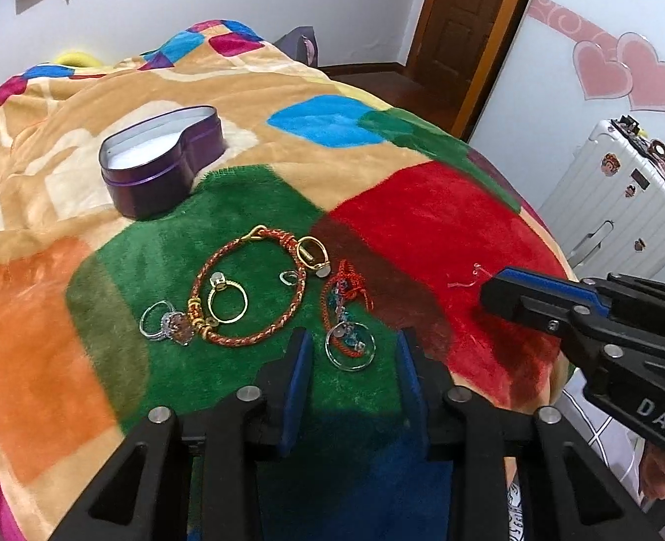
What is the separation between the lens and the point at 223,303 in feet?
0.439

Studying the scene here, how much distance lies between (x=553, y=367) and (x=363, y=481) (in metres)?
0.140

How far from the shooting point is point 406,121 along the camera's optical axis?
27.4 centimetres

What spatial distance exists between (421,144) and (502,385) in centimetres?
20.4

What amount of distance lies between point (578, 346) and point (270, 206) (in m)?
0.164

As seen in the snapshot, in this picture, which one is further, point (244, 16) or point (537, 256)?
point (244, 16)

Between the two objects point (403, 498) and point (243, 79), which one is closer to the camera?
point (403, 498)

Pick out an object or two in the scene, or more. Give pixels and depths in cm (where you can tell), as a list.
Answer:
- gold ring (225, 302)
- silver ring (162, 325)
- wooden door (473, 13): 114.4 cm
- purple heart-shaped tin (159, 163): 14.7 cm
- white suitcase (623, 188)
- braided red-gold bracelet (251, 297)

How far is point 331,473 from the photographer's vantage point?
0.094 metres

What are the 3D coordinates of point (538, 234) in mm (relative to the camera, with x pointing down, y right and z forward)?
(-29, 169, 208)

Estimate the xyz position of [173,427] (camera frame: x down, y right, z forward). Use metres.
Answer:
(0.041, -0.042, 0.064)

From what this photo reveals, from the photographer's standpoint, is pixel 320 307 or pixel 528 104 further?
pixel 528 104

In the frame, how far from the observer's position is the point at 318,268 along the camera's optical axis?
0.486ft

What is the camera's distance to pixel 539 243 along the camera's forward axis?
192mm

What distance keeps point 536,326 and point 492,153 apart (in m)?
1.184

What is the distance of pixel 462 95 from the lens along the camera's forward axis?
1535mm

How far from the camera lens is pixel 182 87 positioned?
26.5cm

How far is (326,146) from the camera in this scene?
21.4 cm
